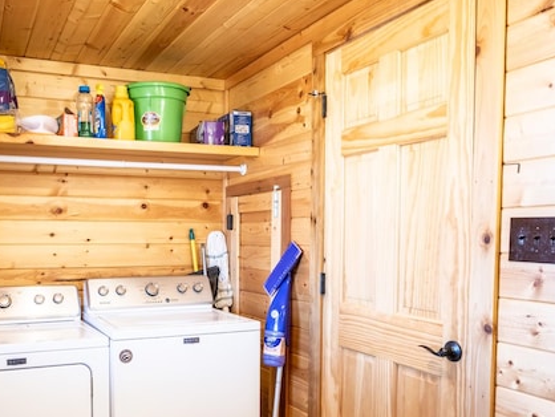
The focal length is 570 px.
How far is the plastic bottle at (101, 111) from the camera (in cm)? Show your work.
Edges: (100, 84), (100, 138)
Physical span: about 24.9 cm
Span in the image = 138 - 84 = 54 px
Depth = focal length * physical span / span in the image = 570 * 24.9 / 54 = 262.8 cm
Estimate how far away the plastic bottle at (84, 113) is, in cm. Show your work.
Edges: (85, 84), (85, 137)
Physical span: about 24.0 cm
Span in the image = 137 - 84 = 53 px
Depth = focal length * physical span / span in the image = 570 * 24.0 / 53 = 258.1 cm
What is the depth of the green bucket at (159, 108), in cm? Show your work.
Edges: (128, 91), (190, 91)
Physical span: about 29.3 cm
Span in the image = 190 - 128 = 62 px
Depth = focal length * physical span / span in the image = 570 * 29.3 / 62 = 269.4 cm
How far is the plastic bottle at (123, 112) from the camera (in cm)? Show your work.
Edges: (120, 84), (124, 140)
Physical span: about 26.1 cm
Span in the image = sqrt((124 - 120)^2 + (140 - 84)^2) = 56 px
Depth = focal length * physical span / span in the image = 570 * 26.1 / 56 = 265.7 cm
